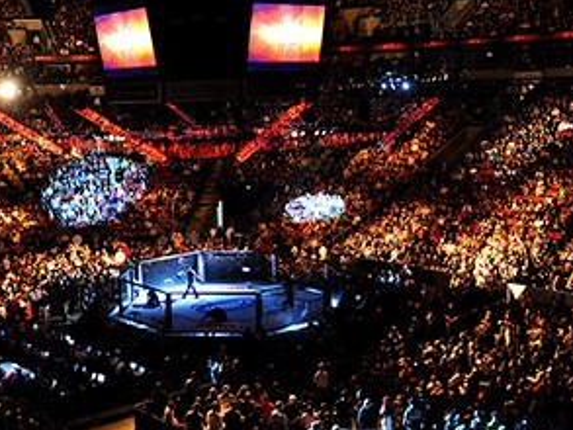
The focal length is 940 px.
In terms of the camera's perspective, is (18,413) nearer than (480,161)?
Yes

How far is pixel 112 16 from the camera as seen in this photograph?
19.4 metres

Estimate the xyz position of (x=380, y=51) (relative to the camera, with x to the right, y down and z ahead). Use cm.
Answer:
(383, -670, 3868)

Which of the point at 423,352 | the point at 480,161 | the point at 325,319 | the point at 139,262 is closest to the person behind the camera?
the point at 423,352

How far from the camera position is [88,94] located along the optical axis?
43.6m

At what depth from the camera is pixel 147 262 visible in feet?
86.2

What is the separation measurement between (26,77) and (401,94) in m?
15.5

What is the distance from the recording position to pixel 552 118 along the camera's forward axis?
3105 cm

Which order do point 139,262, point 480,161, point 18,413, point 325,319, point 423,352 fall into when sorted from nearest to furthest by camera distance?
point 18,413 < point 423,352 < point 325,319 < point 139,262 < point 480,161

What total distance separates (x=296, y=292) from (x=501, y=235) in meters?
5.61

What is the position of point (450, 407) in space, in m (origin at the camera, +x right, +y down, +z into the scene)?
(2.52, 2.96, 14.93)

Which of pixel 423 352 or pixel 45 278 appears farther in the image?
pixel 45 278

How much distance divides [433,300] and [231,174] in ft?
54.4

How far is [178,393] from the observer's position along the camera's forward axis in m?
16.5

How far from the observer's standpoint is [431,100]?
34.0m

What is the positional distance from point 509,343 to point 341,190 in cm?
1522

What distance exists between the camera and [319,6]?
758 inches

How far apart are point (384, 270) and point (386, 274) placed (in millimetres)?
220

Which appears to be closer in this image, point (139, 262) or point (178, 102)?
point (178, 102)

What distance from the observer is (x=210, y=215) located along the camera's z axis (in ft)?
114

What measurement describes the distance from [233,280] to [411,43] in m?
13.7

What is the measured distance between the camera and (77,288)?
2431cm

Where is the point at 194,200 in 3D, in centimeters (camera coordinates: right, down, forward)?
(-345, -55, 3520)
